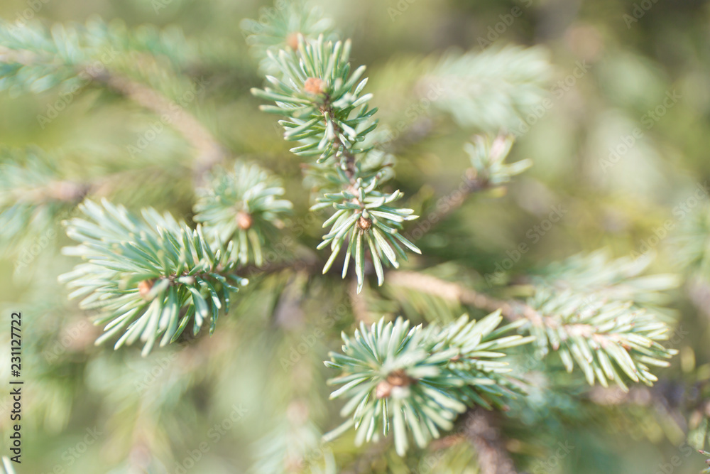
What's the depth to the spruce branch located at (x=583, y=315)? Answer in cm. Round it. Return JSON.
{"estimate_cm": 15}
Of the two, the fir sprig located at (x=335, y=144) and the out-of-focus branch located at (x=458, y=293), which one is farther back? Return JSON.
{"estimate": "out-of-focus branch"}
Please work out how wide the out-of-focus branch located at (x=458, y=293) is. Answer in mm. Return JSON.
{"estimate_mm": 5}
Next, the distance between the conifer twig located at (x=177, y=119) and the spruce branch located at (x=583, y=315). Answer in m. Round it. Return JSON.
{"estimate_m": 0.17}
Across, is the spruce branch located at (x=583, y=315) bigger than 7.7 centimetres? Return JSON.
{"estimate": false}
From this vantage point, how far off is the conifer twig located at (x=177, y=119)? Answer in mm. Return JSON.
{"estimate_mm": 202}
